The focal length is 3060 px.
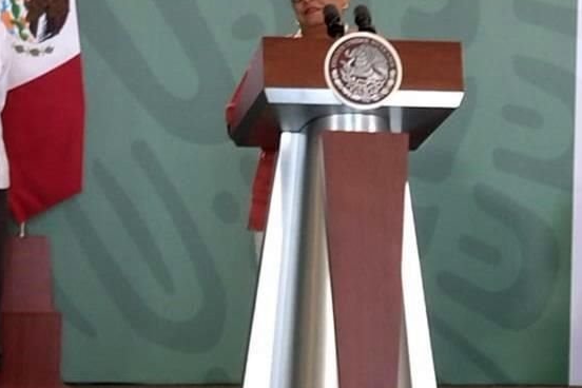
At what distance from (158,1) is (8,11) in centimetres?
78

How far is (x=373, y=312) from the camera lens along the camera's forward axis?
6228mm

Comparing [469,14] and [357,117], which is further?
[469,14]

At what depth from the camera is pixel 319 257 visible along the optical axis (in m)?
6.40

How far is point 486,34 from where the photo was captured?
1214 centimetres

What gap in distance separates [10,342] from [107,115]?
3.89 ft

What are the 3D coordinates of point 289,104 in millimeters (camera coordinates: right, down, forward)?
(-3, -182, 6242)

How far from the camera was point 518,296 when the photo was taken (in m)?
12.2

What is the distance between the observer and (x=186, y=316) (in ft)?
38.4

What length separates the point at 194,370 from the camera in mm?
11718

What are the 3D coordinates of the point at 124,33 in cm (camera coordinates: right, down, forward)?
(-63, -61, 1157)

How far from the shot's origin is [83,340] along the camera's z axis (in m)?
11.6

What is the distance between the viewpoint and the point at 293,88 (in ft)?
20.4

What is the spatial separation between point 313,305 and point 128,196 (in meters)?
5.33

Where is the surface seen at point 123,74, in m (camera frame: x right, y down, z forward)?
(-0.63, -0.45, 11.58)

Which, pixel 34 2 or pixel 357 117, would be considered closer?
pixel 357 117

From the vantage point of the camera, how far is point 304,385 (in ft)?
20.7

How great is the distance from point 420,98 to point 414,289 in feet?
1.50

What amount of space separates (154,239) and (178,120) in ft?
1.52

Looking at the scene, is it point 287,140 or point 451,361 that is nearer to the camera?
point 287,140

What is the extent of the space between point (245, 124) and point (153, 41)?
15.6 ft
